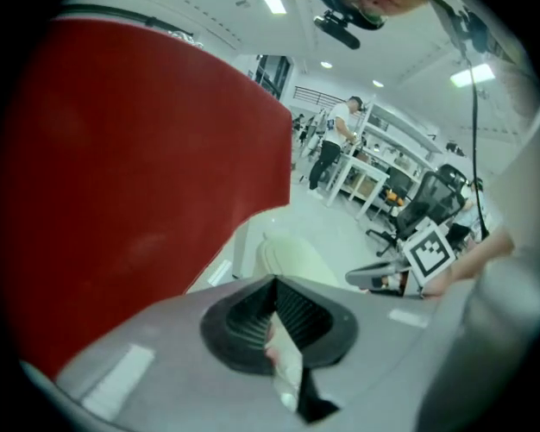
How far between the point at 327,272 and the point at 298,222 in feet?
3.005

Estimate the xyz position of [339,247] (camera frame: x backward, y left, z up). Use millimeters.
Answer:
(-1144, -663, -311)

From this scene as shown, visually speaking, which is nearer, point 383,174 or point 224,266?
point 224,266

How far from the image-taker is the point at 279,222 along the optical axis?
123.0cm

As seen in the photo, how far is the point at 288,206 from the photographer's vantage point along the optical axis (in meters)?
1.505

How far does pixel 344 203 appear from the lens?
82.76 inches

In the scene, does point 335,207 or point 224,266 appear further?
point 335,207

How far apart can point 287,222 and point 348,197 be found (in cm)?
201.4

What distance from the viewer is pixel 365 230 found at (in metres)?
1.549

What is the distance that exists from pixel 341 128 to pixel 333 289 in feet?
6.290

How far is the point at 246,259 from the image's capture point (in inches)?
32.62

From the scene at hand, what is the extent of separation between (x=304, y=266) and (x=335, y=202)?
1.971m

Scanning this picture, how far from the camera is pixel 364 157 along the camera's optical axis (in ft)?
5.084

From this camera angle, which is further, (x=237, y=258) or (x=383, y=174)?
(x=383, y=174)

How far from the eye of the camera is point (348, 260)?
1.032m

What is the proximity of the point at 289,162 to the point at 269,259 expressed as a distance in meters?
0.289

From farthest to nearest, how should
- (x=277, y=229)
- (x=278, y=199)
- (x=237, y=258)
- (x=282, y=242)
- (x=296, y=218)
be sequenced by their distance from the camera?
(x=296, y=218), (x=277, y=229), (x=237, y=258), (x=282, y=242), (x=278, y=199)

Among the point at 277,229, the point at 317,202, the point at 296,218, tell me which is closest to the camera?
the point at 277,229

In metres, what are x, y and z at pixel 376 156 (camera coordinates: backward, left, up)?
(-1.814, -1.923, 1.061)

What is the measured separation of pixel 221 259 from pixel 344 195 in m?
2.634

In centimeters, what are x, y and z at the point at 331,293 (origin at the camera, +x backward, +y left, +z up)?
(-7.1, -3.9, -4.9)

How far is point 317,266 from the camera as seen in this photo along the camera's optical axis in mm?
400

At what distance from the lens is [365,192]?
2.262 meters
